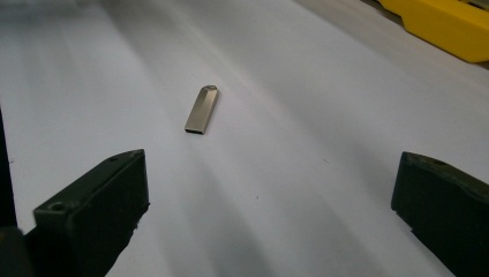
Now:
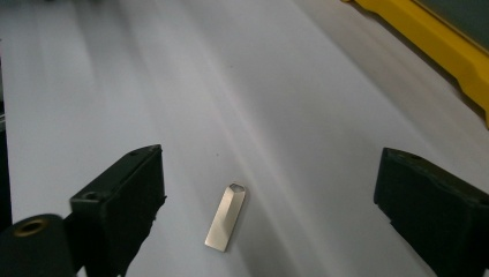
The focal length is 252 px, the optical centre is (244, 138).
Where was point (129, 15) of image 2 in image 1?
out of view
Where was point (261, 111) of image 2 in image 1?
[227, 42]
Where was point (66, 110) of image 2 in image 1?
[54, 63]
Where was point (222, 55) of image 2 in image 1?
[191, 12]
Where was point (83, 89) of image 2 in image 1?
[70, 48]
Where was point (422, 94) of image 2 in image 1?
[355, 16]
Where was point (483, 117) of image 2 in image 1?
[402, 24]
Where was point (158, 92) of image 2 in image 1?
[138, 41]
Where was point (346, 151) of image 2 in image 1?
[299, 57]
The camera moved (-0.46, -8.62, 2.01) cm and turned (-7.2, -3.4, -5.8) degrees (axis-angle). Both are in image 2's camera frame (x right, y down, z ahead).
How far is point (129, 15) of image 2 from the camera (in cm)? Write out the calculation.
Match in image 1: out of view, so can't triangulate
Estimated depth: about 23.9 cm
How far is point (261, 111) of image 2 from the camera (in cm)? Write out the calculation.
Match in image 1: (227, 42)
Lens distortion: small
With the camera's turn undone = (227, 42) rotated by (7.2, 3.4, 5.8) degrees = (253, 3)
Parallax in y = 3 - 111 = -108 px
Pixels from centre = 3 - 138 = -135 px
Depth = (focal length * move down - pixels from centre * move ahead) / parallax = (252 * (-8.62) - (-135) * 2.01) / (-108) = (-2172.24 - (-271.35)) / (-108) = -1900.89 / (-108) = 17.6 cm
